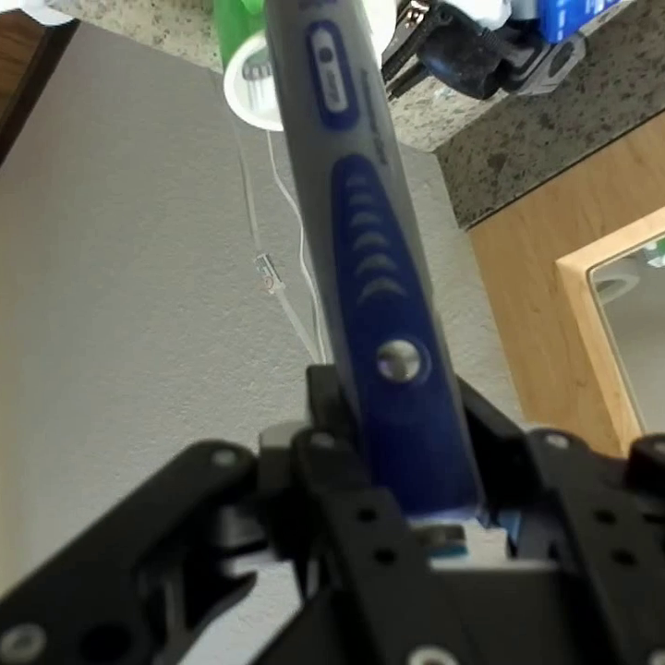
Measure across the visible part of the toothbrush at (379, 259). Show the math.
True span: about 2.3 cm
Opposite edges: (316, 276), (422, 249)
Span in the image = sqrt((422 - 316)^2 + (276 - 249)^2) = 109 px
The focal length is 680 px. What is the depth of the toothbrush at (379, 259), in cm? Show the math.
Distance from the camera = focal length * true span / span in the image = 680 * 2.3 / 109 = 14.3 cm
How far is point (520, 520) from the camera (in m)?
0.108
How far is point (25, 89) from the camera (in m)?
1.580
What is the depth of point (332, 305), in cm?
14.5
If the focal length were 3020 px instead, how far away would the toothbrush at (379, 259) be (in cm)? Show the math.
Distance from the camera = focal length * true span / span in the image = 3020 * 2.3 / 109 = 63.7 cm
